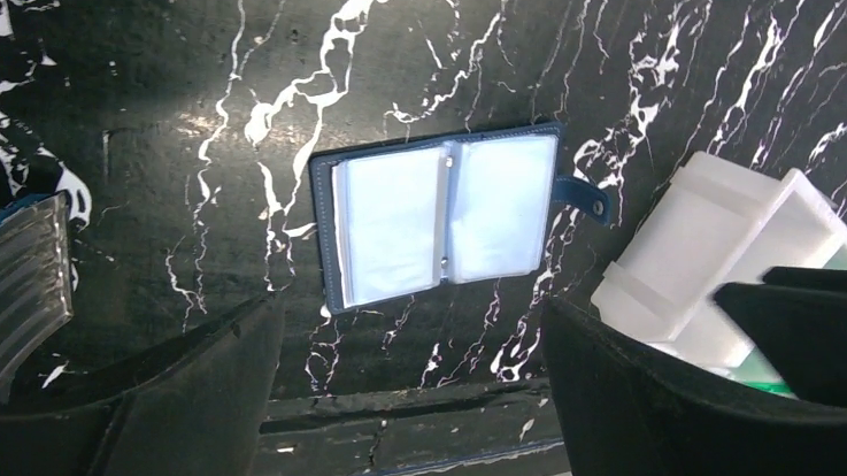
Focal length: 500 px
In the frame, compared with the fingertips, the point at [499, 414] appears lower.
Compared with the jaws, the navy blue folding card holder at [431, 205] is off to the right.
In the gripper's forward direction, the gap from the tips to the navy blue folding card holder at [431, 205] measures 12.6 cm.
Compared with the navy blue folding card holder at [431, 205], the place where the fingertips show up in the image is lower.
